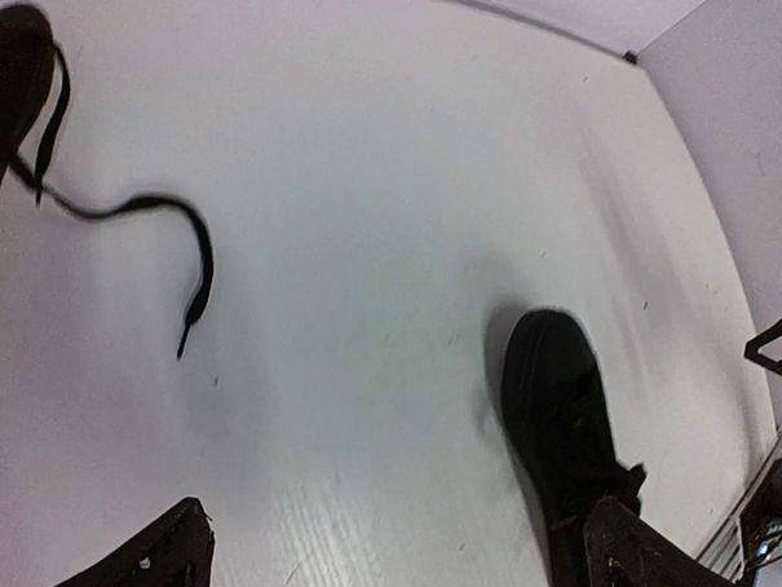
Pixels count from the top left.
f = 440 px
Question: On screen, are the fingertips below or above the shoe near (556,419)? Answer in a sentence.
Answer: The fingertips appear below the shoe near (556,419) in the picture.

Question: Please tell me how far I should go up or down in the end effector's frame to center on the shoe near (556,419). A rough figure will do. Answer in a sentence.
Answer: The gripper should go 0.10m down.

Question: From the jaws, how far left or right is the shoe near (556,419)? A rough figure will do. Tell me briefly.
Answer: About 0.10m right.

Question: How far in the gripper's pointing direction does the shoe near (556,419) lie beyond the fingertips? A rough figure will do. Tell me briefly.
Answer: 0.15m more.

